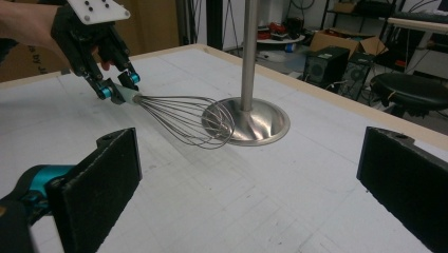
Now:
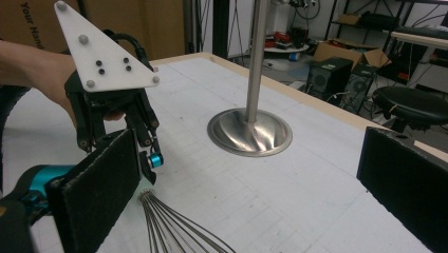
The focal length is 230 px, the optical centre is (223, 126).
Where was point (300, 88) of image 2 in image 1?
[297, 78]
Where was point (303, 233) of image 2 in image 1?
[304, 222]
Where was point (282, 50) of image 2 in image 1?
[278, 41]
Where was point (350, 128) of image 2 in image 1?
[349, 114]
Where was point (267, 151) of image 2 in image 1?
[264, 139]
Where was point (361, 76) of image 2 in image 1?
[358, 64]
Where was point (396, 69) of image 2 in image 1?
[393, 56]
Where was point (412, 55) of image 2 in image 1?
[409, 41]
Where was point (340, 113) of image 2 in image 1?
[339, 99]
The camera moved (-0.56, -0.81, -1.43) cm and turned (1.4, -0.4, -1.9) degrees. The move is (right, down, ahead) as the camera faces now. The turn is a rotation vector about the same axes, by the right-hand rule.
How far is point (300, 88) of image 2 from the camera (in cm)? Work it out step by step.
Match in image 1: (297, 78)
Lens distortion: small
With the camera's turn undone = (297, 78) rotated by (-1.4, 0.4, 1.9) degrees = (300, 86)
Disparity in y = 86 − 88 = -2 px, too small to triangulate
Depth by eye ≈ 180.8 cm
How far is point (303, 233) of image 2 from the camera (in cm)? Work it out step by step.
Match in image 1: (304, 222)
Lens distortion: small
With the camera's turn undone = (304, 222) rotated by (-1.4, 0.4, 1.9) degrees = (303, 232)
Disparity in y = 232 − 233 = -1 px, too small to triangulate
Depth by eye ≈ 24.2 cm
